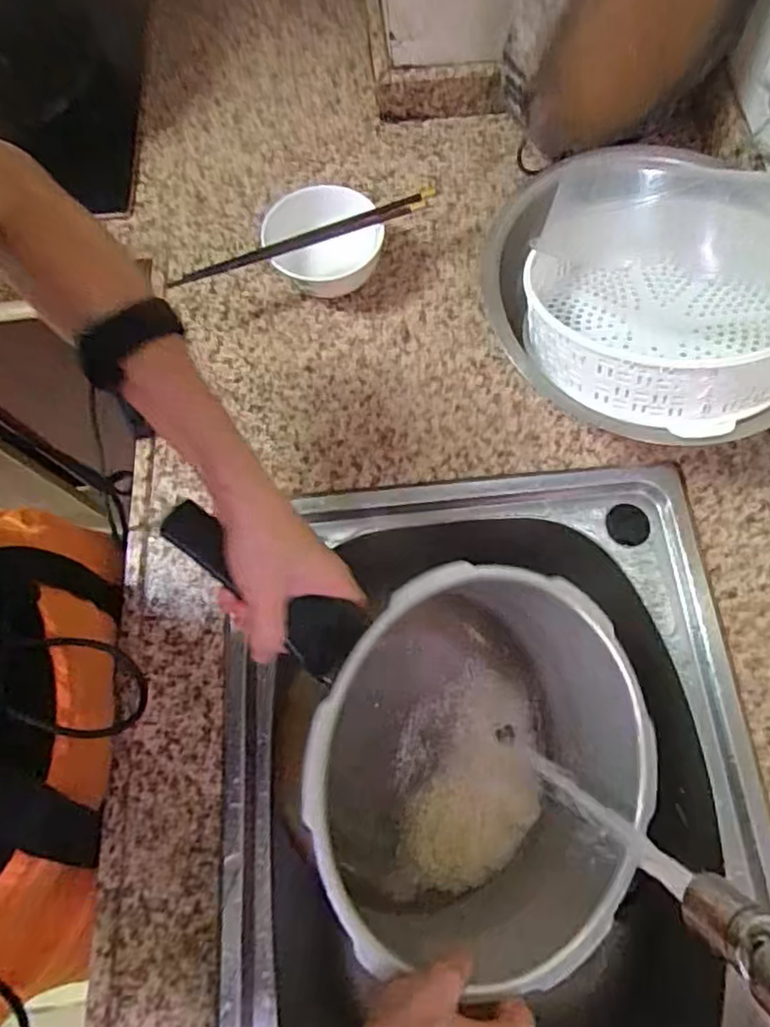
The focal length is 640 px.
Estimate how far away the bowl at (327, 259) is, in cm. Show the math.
Opposite edges: (259, 236), (385, 236)
Actual span: about 11.7 cm
Span in pixels = 385 - 259 = 126 px
Distance = focal length * actual span / span in pixels = 640 * 11.7 / 126 = 59.4 cm
